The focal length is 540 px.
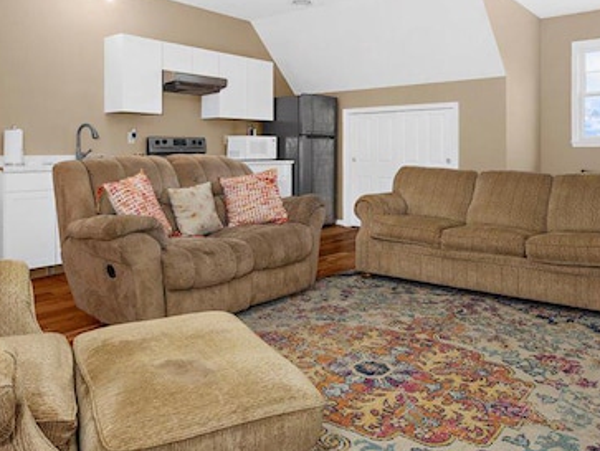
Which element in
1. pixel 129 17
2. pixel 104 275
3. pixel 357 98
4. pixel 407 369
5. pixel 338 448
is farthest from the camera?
pixel 357 98

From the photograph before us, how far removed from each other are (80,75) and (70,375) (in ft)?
13.9

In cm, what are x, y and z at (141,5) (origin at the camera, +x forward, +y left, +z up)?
(543, 163, 228)

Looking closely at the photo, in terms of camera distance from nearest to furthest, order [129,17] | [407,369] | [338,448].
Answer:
[338,448] < [407,369] < [129,17]

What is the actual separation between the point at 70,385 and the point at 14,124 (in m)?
3.91

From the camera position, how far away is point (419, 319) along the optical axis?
10.5ft

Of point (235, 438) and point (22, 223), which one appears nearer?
point (235, 438)

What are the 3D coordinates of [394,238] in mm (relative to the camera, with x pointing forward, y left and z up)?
(4036, -714, -89)

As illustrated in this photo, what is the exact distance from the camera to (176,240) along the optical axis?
3.22 m

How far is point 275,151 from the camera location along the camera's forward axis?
6779 millimetres

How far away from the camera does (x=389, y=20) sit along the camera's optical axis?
5.78m

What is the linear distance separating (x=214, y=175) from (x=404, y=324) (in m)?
1.76

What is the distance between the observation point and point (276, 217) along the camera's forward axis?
149 inches

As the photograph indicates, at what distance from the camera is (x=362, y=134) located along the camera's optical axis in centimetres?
705

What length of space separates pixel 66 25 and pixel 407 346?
420 centimetres

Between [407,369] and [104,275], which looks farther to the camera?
[104,275]

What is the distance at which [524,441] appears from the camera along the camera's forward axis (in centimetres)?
192

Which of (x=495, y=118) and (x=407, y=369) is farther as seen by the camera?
(x=495, y=118)

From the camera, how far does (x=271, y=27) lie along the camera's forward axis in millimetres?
6584

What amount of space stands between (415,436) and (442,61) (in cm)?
501

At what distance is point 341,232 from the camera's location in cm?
671

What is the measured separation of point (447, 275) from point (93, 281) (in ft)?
7.61

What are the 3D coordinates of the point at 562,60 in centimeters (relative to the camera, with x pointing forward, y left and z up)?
(633, -325, 205)
